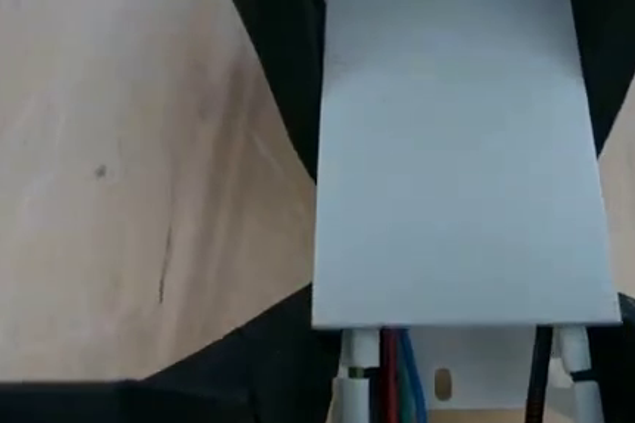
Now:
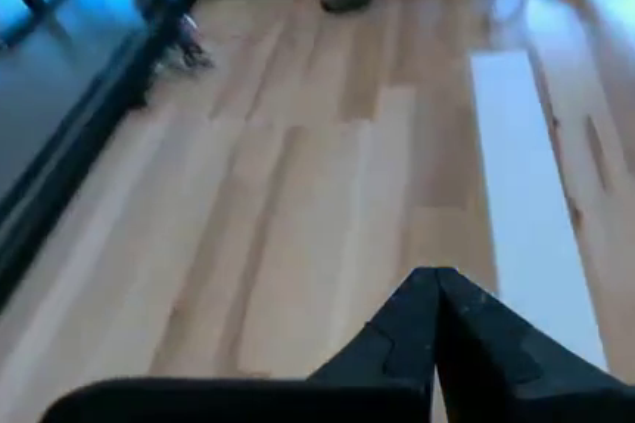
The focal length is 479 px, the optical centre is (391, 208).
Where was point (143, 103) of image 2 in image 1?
out of view
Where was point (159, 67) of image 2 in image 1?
out of view
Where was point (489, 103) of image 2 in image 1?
out of view
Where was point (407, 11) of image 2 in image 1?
out of view
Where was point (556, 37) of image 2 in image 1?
out of view
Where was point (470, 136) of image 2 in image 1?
out of view
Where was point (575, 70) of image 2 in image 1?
out of view
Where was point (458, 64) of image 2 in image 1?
out of view
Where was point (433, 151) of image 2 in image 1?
out of view
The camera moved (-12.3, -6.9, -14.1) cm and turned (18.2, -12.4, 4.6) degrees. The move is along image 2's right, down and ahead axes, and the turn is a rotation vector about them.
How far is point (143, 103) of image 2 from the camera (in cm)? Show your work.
Match in image 1: out of view, so can't triangulate
Estimated depth ≈ 51.3 cm
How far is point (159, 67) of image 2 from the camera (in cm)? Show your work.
Match in image 1: out of view, so can't triangulate
Estimated depth ≈ 55.7 cm
